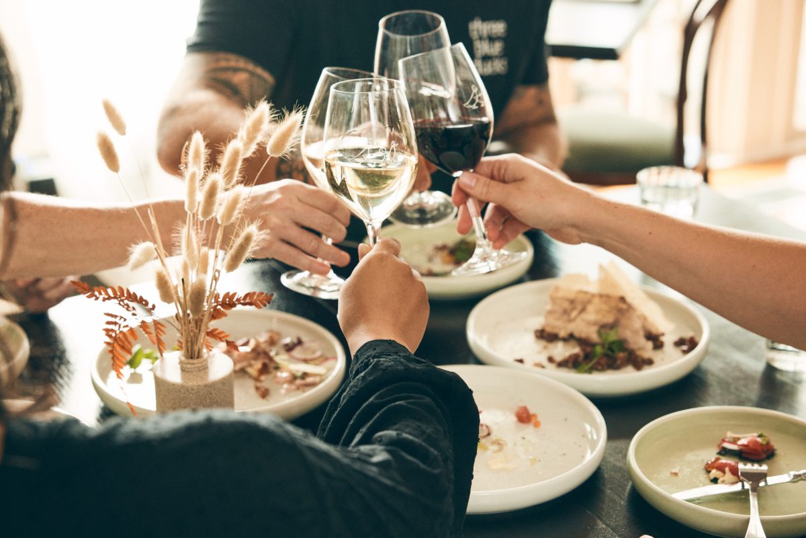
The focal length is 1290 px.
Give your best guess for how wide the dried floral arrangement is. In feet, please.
0.6 ft
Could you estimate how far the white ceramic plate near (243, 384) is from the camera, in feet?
4.2 ft
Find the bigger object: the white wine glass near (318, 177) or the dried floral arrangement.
The dried floral arrangement
